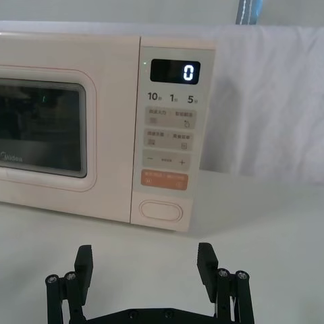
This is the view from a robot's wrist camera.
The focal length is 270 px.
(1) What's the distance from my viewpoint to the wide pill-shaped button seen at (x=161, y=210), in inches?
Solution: The depth is 13.9in.
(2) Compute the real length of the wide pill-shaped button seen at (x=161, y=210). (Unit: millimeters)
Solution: Probably 58mm.
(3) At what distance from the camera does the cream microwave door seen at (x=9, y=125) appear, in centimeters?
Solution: I'd say 35.8cm.
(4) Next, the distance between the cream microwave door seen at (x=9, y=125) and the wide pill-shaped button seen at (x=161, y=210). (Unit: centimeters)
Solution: The distance is about 23.5cm.
